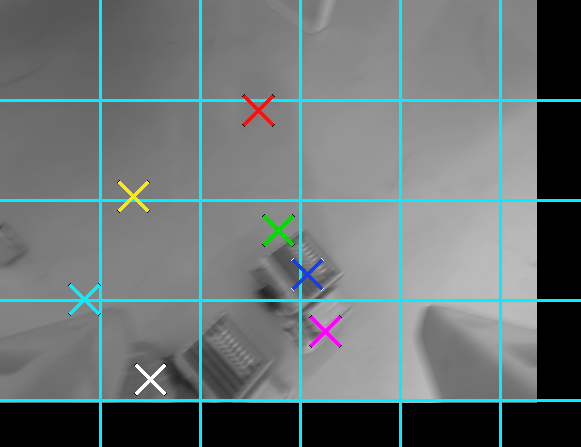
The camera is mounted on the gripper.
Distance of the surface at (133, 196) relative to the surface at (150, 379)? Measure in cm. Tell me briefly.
It comes to 10.5 cm.
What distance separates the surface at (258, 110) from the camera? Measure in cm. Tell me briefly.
Approximately 23.9 cm.
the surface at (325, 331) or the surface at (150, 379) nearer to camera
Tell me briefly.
I'd say the surface at (150, 379).
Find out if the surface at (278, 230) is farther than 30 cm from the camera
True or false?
false
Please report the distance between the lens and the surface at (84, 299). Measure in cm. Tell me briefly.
The depth is 16.3 cm.
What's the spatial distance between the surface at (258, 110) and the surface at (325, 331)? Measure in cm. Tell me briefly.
Best guess: 15.6 cm.
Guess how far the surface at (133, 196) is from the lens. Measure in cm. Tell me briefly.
It's 19.3 cm away.
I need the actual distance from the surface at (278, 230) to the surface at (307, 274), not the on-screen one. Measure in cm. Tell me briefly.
About 5.2 cm.
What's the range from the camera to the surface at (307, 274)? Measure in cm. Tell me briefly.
About 14.9 cm from the camera.
